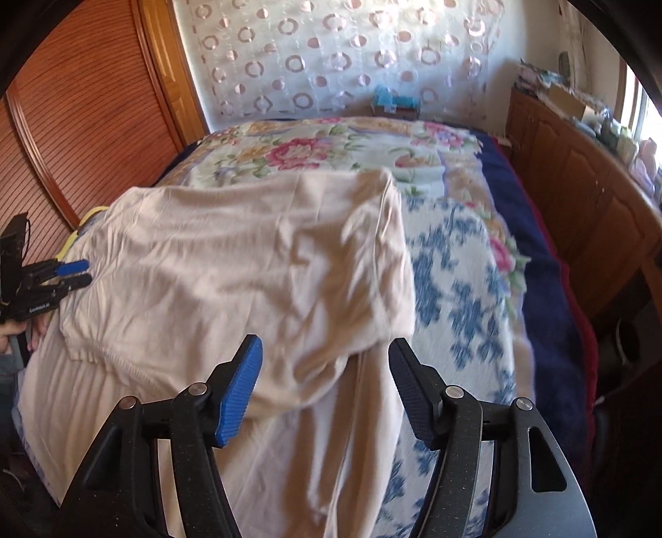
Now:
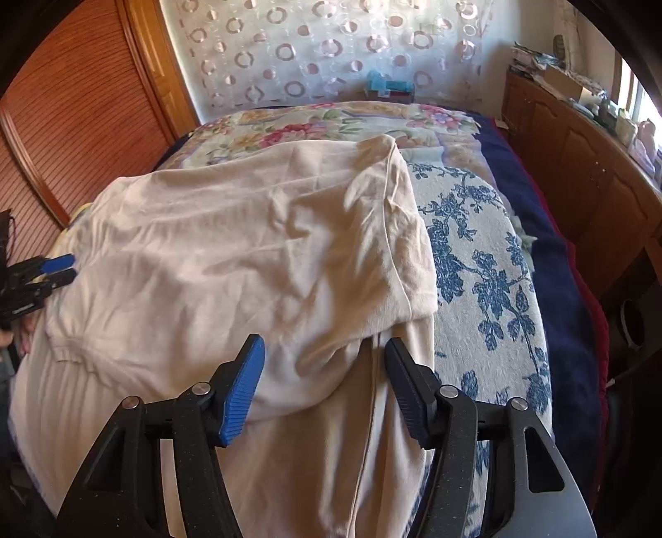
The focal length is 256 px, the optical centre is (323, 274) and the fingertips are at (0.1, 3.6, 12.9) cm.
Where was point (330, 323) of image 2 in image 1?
[324, 340]
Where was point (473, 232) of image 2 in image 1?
[455, 263]
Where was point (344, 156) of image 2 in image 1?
[344, 188]
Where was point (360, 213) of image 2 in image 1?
[354, 246]
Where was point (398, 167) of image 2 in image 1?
[391, 204]
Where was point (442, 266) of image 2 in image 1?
[424, 294]
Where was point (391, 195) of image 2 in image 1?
[383, 230]
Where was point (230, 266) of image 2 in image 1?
[241, 287]
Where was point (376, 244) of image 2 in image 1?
[365, 275]
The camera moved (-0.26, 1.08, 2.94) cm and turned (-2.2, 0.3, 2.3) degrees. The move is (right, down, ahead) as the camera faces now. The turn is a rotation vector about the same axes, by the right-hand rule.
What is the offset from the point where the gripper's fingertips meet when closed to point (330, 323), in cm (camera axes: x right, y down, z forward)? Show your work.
Match in image 1: (324, 340)
Lens distortion: small
Without the rotation = (324, 340) rotated by (2.2, -0.3, -2.3) degrees = (325, 330)
Shift in y = 330 - 323 = 7 px, too small to triangulate
Depth by eye ≈ 12.8 cm
Right of the camera = (x - centre x) × depth / focal length = (330 - 323) × 12.8 / 256 = 0.4 cm
Down from the camera = (y - centre y) × depth / focal length = (323 - 274) × 12.8 / 256 = 2.5 cm
Offset = (right, down, depth) - fingertips = (0.4, 2.5, 12.8) - (0.1, 3.6, 12.9) = (0.3, -1.1, -0.1) cm
If I closed now, would that point be between the fingertips? maybe
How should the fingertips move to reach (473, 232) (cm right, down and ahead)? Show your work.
Match in image 1: (455, 263)
Lens distortion: too large to triangulate
Depth by eye ≈ 16.5 cm
Right of the camera ≈ 11.2 cm
Down from the camera ≈ -3.1 cm
Offset = (right, down, depth) - fingertips = (11.2, -3.1, 16.5) - (0.1, 3.6, 12.9) = (11.1, -6.7, 3.6) cm
If I closed now, would that point be between the fingertips? no
